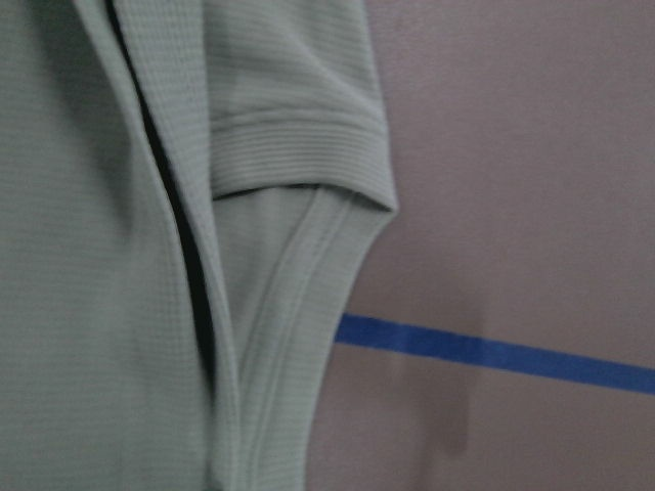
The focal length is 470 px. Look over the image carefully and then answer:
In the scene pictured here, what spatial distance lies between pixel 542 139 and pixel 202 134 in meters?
0.12

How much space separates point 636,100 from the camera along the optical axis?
18.4 centimetres

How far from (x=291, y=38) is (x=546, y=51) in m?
0.10

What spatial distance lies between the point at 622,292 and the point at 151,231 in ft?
0.58

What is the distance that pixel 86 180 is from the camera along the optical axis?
0.14 metres

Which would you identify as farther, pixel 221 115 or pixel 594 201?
pixel 594 201

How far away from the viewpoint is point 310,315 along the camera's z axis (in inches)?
6.09

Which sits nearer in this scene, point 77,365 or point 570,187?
point 77,365

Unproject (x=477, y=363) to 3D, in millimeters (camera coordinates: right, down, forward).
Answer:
(55, 44, 174)

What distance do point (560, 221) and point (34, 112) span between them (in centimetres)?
17.8

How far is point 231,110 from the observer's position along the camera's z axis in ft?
0.48

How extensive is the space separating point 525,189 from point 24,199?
164 mm

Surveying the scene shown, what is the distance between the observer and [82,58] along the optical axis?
0.13 m

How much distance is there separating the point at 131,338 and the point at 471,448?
0.13m

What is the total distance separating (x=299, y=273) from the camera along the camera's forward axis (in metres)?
0.15

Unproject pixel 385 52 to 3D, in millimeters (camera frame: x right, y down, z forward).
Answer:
(19, -64, 159)

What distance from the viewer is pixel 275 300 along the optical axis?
0.493 ft

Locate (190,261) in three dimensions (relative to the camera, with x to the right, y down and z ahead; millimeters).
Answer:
(-41, 5, 141)

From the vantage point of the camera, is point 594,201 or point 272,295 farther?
point 594,201

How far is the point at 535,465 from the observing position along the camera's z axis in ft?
0.60

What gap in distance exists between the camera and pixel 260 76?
0.15 metres
